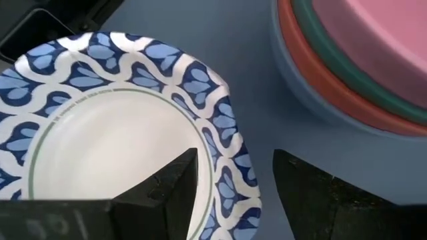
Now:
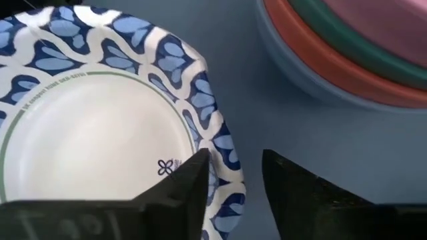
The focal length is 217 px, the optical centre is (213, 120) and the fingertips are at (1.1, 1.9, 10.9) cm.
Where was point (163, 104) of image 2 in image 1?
[183, 120]
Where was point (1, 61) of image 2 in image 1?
[40, 80]
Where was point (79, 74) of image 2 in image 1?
[106, 90]
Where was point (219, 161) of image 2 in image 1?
[239, 177]
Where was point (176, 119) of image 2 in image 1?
[195, 135]
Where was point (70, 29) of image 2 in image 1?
[105, 53]
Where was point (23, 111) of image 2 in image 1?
[53, 123]
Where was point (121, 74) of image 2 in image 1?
[145, 91]
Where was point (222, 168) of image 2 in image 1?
[241, 184]
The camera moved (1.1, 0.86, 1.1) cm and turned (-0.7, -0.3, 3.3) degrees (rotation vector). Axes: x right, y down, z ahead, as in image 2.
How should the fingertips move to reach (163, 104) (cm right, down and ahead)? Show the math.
Match in image 1: (183, 120)
Lens distortion: small
Corrected for the turn = (183, 120) rotated by (0.7, 0.3, -3.3) degrees = (184, 119)
Parallax in x = 184 − 163 = 21 px
Pixels from centre = 184 − 213 = -29 px
Depth = (focal length × move right − pixels from centre × move ahead) / parallax = (217 × 1.1 − (-29) × 1.1) / 21 = (238.7 − (-31.9)) / 21 = 270.6 / 21 = 12.9 cm
Right of the camera = (x − centre x) × depth / focal length = (163 − 213) × 12.9 / 217 = -3.0 cm
Down from the camera = (y − centre y) × depth / focal length = (104 − 120) × 12.9 / 217 = -1.0 cm
Offset = (right, down, depth) − fingertips = (-3.0, -1.0, 12.9) − (1.1, 1.9, 10.9) = (-4.1, -2.9, 2.0) cm
Between the fingers? no
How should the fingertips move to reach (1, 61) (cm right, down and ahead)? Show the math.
Match in image 1: (40, 80)
Lens distortion: small
Corrected for the turn = (40, 80) rotated by (0.7, 0.3, -3.3) degrees = (39, 87)
Parallax in x = 39 − 1 = 38 px
Pixels from centre = 39 − 213 = -174 px
Depth = (focal length × move right − pixels from centre × move ahead) / parallax = (217 × 1.1 − (-174) × 1.1) / 38 = (238.7 − (-191.4)) / 38 = 430.1 / 38 = 11.3 cm
Right of the camera ≈ -11.2 cm
Down from the camera ≈ -3.1 cm
Offset = (right, down, depth) − fingertips = (-11.2, -3.1, 11.3) − (1.1, 1.9, 10.9) = (-12.3, -5.0, 0.4) cm
Between the fingers? no
